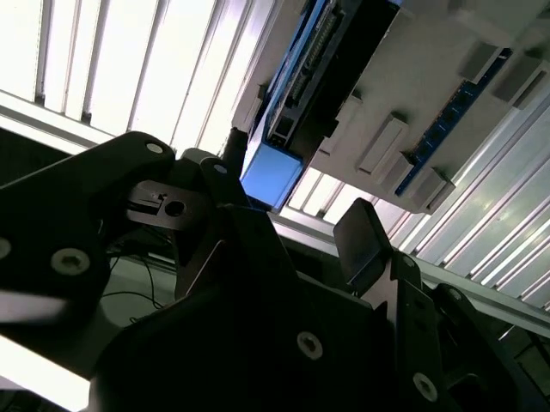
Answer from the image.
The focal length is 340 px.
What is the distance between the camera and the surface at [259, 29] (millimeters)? ~259 millimeters
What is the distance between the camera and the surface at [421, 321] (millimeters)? ~87 millimeters
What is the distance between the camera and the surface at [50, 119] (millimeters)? ~302 millimeters
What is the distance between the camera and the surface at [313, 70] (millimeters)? ~132 millimeters
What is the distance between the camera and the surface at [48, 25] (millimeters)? ~261 millimeters
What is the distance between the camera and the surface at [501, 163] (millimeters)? ~314 millimeters
